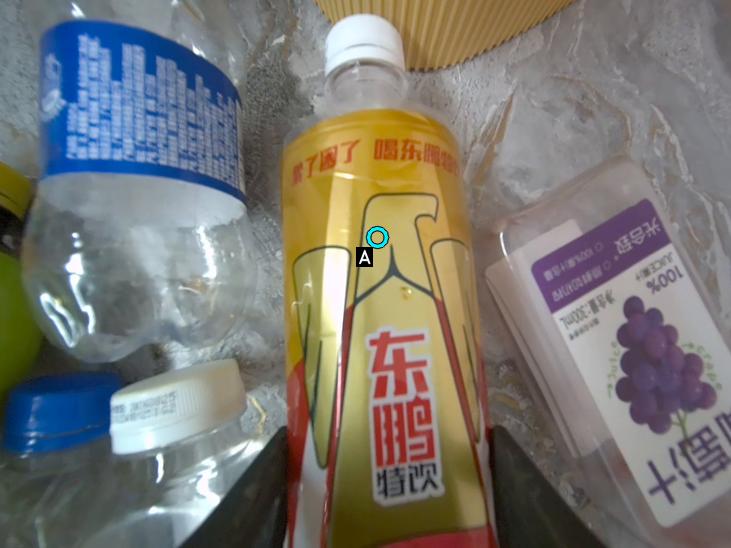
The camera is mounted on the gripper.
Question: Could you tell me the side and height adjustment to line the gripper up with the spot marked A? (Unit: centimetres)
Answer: 0.2 left, 5.9 up

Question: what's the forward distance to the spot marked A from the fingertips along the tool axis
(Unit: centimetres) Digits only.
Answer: 1.1

